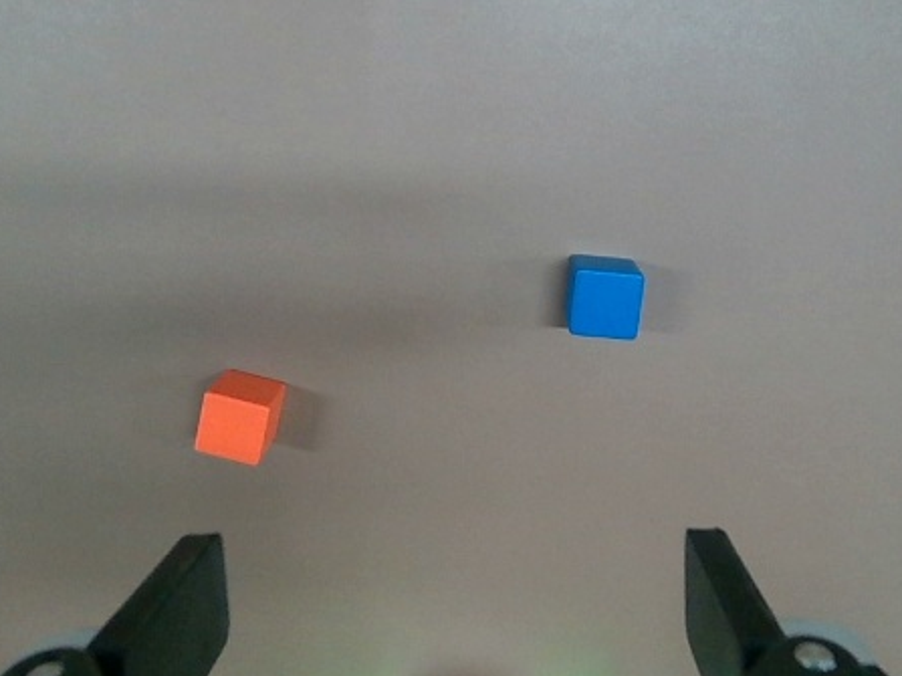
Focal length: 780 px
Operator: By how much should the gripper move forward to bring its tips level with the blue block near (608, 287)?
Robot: 39.0 centimetres along the approach axis.
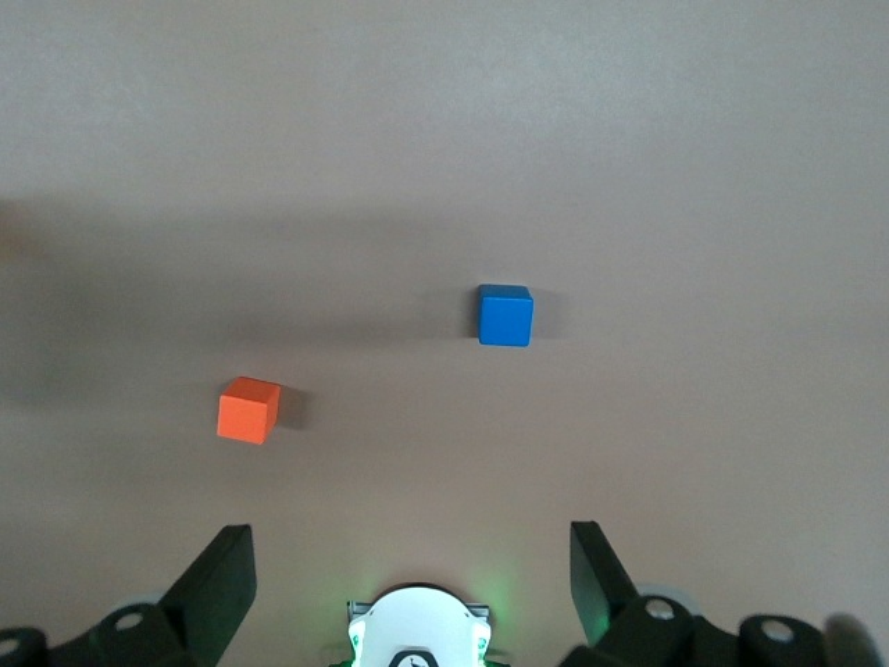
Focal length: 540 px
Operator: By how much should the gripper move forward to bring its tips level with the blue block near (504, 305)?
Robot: 35.8 centimetres along the approach axis.
